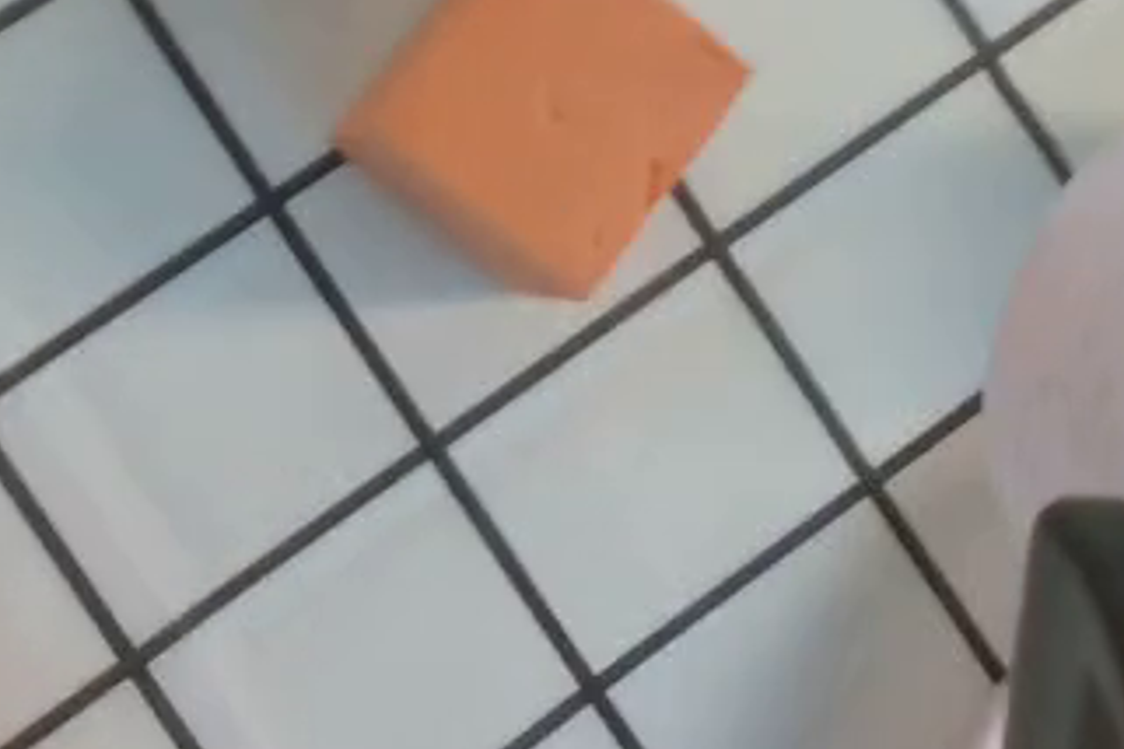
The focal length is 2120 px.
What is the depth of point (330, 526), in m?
0.312
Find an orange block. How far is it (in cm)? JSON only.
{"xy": [558, 92], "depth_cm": 28.4}
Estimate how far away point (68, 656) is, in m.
0.305
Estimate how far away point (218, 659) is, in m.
0.308
